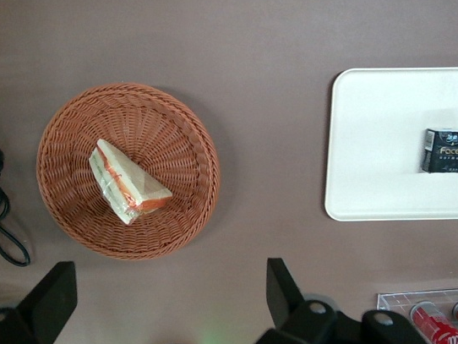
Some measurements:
If this photo were mirrored left to right, would the cream tray near (381, 161) end up on the right half?
Answer:
no
If the image were rotated a full 360 degrees, which side would the small black box near (444, 150) be on, right or left?
Answer:
right
